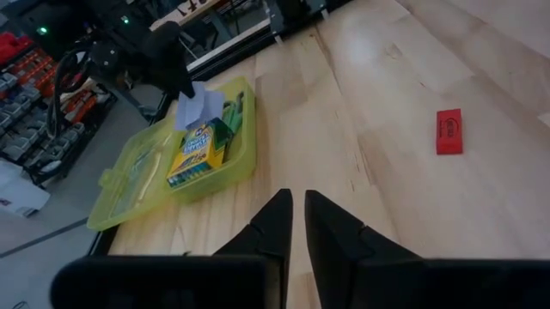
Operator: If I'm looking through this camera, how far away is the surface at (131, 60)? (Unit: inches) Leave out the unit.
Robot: 15.3
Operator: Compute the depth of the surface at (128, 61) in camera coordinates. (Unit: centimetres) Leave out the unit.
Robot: 38.7
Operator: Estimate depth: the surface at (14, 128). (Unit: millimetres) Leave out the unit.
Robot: 3253
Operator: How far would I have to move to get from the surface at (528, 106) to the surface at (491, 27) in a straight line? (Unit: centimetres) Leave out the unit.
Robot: 13.7
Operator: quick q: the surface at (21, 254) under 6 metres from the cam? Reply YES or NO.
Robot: YES
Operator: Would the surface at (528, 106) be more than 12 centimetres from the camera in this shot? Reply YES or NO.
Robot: YES
